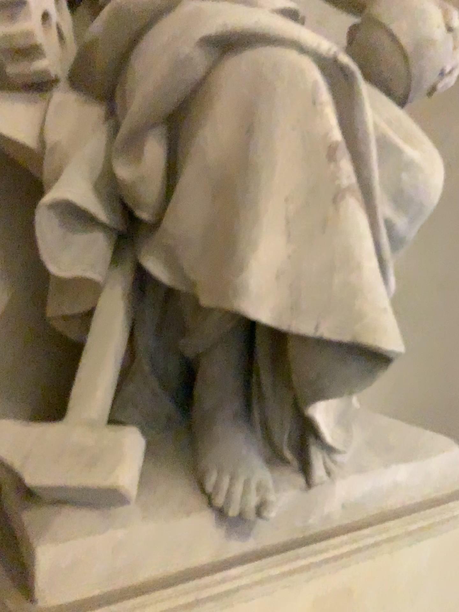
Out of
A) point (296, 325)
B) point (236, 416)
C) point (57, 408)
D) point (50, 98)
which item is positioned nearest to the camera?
point (296, 325)

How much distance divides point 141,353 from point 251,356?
0.37 metres

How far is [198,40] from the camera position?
1.08 m

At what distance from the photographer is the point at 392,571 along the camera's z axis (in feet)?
4.73

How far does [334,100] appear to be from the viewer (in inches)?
42.2

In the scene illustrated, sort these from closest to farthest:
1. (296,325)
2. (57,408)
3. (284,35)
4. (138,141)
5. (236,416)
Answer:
(296,325), (284,35), (138,141), (236,416), (57,408)

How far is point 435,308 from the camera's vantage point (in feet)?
8.48

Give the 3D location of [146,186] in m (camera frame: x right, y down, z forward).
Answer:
(-0.21, -0.29, 1.27)

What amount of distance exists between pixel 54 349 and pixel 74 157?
2.83ft

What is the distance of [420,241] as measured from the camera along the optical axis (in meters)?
2.66

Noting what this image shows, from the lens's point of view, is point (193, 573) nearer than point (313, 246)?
No

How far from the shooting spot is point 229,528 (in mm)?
1268

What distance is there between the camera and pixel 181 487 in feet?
4.21

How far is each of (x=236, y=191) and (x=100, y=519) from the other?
77 cm

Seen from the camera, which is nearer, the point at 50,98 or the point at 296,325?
the point at 296,325

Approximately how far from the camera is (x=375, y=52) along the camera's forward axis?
5.11ft

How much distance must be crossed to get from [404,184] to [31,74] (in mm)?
1070

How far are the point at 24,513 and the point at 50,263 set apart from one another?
604 millimetres

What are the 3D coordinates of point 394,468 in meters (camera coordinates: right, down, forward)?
(0.51, 0.51, 1.61)

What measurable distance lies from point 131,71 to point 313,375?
93 centimetres

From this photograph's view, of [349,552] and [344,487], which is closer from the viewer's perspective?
[349,552]

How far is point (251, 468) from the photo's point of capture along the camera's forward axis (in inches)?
50.6

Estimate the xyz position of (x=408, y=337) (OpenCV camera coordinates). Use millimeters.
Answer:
(906, 167, 2625)
